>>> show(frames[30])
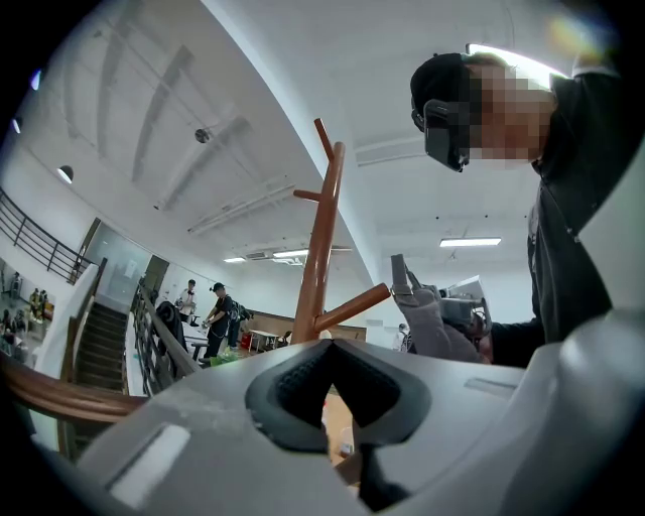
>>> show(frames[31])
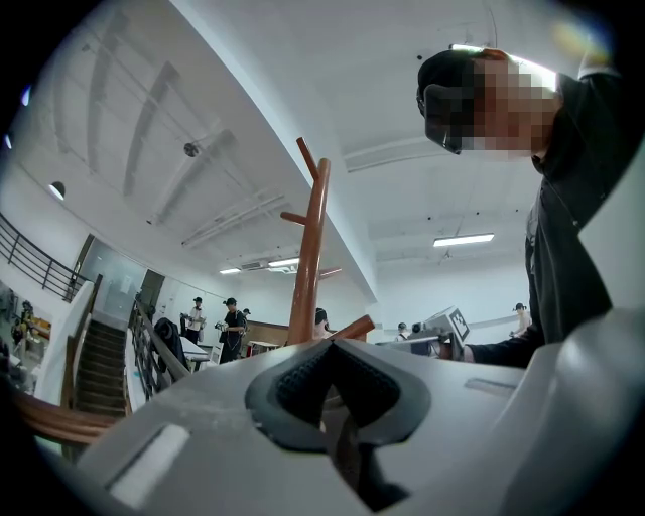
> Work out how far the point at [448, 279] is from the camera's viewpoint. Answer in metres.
3.59
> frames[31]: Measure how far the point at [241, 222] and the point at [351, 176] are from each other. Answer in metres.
2.50
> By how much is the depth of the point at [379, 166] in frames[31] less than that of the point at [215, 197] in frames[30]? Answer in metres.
0.85
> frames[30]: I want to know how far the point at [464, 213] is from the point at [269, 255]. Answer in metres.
4.74
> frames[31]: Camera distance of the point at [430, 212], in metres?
2.68
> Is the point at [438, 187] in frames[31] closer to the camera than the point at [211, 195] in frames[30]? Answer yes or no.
yes
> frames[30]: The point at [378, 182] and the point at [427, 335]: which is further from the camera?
point at [378, 182]
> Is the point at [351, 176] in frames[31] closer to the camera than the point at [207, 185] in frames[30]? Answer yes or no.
yes
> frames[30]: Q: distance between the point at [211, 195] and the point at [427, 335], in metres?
4.17
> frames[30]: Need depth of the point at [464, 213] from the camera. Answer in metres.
2.42
